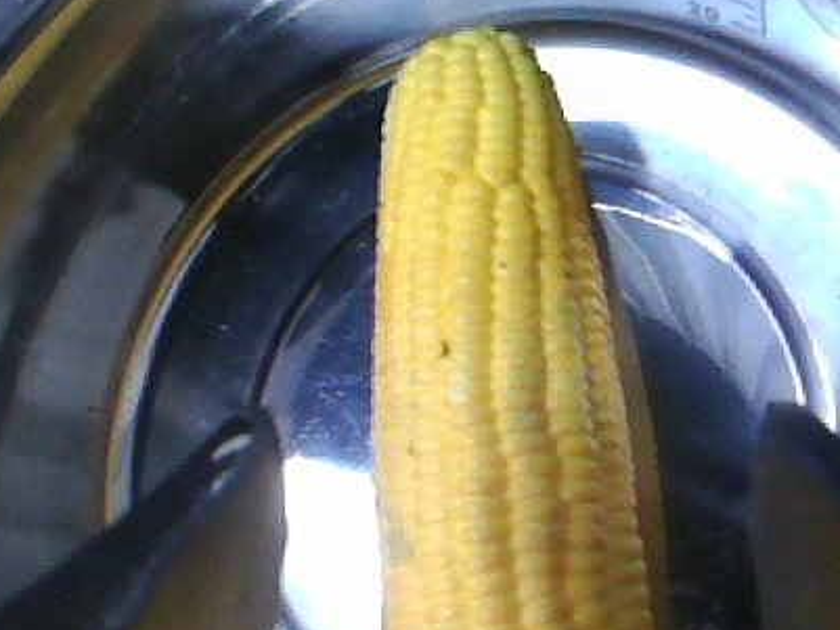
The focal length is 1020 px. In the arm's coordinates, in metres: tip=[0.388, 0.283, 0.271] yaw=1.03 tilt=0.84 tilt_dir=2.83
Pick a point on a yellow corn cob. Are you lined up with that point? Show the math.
Yellow corn cob: at (495, 409)
Spot straight below the gripper: (595, 531)
Error right in the picture ~ -0.014 m
Error up in the picture ~ 0.019 m
Picture right, in the arm's axes = (cos(yaw), sin(yaw)) = (cos(1.03), sin(1.03)) = (0.515, 0.857)
Picture up, in the arm's axes = (-sin(yaw), cos(yaw)) = (-0.857, 0.515)
Move = error right * picture right + error up * picture up = -0.014 * (0.515, 0.857) + 0.019 * (-0.857, 0.515) = (-0.023, -0.002) m
New position = tip + move = (0.388, 0.283) + (-0.023, -0.002) = (0.365, 0.281) m
Distance to move = sqrt((-0.023)**2 + (-0.002)**2) = 0.023 m
Lined up (within 0.02 m)? 0.023 >= 0.02, so no
